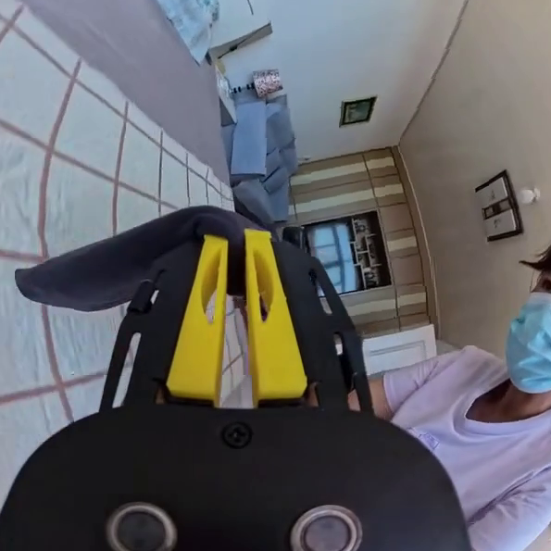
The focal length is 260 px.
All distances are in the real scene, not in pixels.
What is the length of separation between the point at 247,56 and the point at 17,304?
205.1 cm

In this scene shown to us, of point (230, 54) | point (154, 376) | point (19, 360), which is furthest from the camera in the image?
point (230, 54)

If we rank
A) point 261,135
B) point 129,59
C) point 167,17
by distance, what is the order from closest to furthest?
point 129,59 < point 167,17 < point 261,135

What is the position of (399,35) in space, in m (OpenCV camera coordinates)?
(1.071, -1.723, 1.322)

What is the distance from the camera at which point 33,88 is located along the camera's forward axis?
18.2 centimetres

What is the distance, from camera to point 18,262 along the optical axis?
18.9cm

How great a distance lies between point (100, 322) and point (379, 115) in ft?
10.445

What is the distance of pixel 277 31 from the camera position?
1253 millimetres

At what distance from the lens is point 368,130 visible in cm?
277.2

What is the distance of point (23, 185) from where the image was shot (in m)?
0.192

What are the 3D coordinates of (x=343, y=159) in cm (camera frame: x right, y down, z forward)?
(101.2, -159.0, 340.9)

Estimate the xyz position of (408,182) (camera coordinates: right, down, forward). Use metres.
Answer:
(1.888, -1.186, 3.229)

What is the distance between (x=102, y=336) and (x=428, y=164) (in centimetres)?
341.7

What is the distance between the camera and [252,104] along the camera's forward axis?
6.040ft

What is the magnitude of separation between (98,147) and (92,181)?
73mm

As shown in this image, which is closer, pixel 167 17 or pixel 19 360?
pixel 19 360

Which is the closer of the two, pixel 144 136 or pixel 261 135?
pixel 144 136

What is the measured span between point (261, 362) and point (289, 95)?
8.264 feet

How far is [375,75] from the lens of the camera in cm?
181.3

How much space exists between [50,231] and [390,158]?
398.3 centimetres

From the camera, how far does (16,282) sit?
0.592 feet

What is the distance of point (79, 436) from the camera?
1.65 inches

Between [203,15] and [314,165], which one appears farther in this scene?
[314,165]
